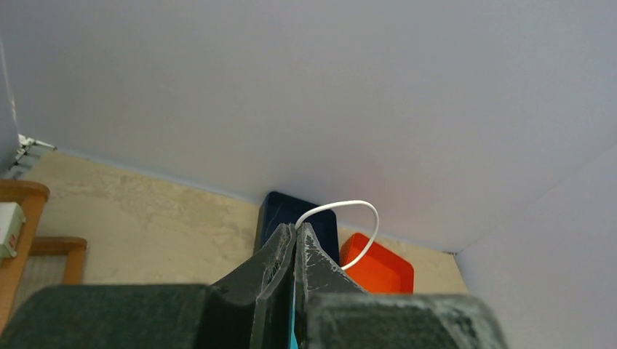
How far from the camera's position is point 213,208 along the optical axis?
2.328ft

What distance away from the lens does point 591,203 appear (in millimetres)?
737

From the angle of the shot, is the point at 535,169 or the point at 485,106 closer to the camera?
the point at 485,106

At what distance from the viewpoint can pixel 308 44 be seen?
51.6cm

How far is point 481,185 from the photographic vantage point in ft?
2.593

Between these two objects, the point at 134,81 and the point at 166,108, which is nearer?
the point at 134,81

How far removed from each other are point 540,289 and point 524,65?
0.566 meters

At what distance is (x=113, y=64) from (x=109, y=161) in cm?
23.2

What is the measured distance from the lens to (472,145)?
694 mm

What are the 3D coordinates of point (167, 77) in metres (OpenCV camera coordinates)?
(-0.256, -0.176, 0.546)

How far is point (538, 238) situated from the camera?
82.0 cm

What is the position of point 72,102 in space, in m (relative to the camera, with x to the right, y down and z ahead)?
(-0.445, -0.138, 0.571)

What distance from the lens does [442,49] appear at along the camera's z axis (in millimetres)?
533

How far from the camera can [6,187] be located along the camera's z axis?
14.79 inches

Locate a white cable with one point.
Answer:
[377, 221]

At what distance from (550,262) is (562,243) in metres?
0.058

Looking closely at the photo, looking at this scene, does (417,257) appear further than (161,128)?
Yes

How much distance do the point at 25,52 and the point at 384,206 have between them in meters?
0.784
